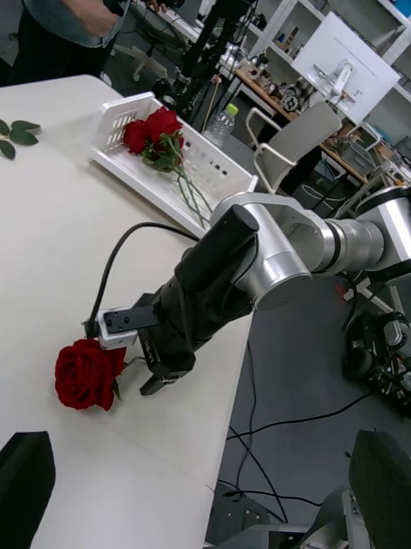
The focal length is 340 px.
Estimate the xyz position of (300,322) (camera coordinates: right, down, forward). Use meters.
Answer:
(0.664, 0.324, 2.293)

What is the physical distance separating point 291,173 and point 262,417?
252.7 centimetres

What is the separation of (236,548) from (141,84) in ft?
12.056

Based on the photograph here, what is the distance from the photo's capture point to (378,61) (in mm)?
2488

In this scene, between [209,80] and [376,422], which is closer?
[209,80]

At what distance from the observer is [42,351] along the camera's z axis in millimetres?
430

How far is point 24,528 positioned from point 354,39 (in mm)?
3197

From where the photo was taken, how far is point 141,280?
0.603 meters

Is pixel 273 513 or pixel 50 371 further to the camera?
pixel 273 513

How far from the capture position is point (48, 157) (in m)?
0.674

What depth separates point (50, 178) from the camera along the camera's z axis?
2.092ft

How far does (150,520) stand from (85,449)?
109 mm

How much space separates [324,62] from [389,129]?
2388mm

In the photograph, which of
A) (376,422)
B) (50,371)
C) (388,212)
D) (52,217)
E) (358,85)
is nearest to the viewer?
(50,371)

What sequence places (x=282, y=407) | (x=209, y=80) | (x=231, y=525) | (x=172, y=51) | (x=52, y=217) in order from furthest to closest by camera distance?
1. (x=172, y=51)
2. (x=282, y=407)
3. (x=209, y=80)
4. (x=231, y=525)
5. (x=52, y=217)

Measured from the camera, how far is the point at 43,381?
0.408 m

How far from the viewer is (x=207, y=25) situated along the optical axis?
1.062m

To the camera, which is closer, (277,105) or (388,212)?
(388,212)

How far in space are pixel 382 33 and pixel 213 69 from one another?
179.35 inches

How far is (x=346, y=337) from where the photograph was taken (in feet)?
8.159

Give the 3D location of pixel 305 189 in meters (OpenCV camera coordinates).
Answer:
(1.219, -1.026, 4.023)

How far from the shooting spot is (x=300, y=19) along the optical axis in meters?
4.475

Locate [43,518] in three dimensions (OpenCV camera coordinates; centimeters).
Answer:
(-15.9, 24.2, 32.9)
